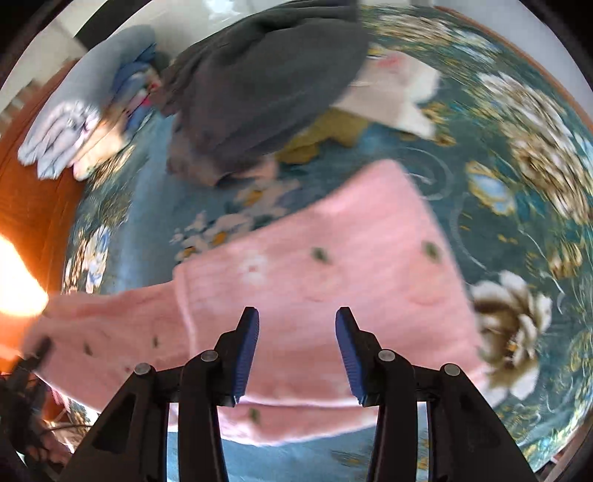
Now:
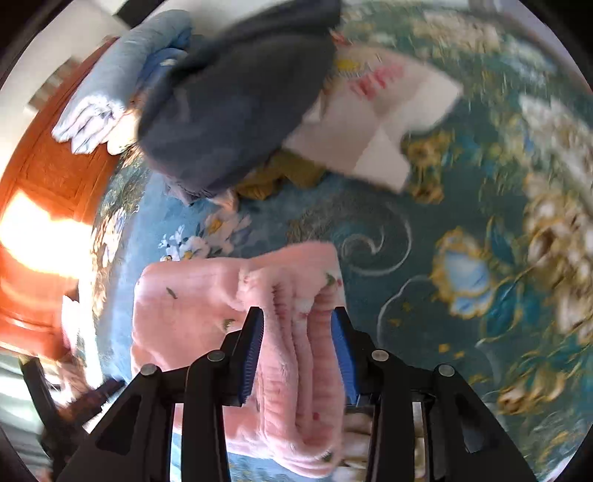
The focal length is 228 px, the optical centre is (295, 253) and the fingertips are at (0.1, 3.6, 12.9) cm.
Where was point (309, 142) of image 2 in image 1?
[357, 101]
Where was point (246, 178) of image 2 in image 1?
[296, 139]
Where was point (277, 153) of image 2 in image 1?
[325, 113]
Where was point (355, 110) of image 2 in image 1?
[386, 81]
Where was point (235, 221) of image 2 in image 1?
[278, 187]
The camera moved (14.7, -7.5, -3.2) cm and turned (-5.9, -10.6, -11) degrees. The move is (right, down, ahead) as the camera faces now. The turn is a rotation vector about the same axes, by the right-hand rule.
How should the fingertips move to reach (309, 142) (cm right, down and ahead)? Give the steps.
Same point in image 1: (357, 101)
Lens distortion: too large to triangulate
Depth: about 22.1 cm
Right of the camera: about 1.5 cm
Down from the camera: about -11.8 cm
Offset = (right, down, depth) - fingertips = (1.5, -11.8, 22.1) - (0.1, 3.6, 12.9) = (1.4, -15.4, 9.2) cm
Between the fingers? no
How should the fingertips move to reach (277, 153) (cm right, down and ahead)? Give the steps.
Same point in image 1: (325, 113)
Lens distortion: too large to triangulate
Depth: about 24.1 cm
Right of the camera: about -2.1 cm
Down from the camera: about -11.4 cm
Offset = (right, down, depth) - fingertips = (-2.1, -11.4, 24.1) - (0.1, 3.6, 12.9) = (-2.2, -15.0, 11.2) cm
Between the fingers? no
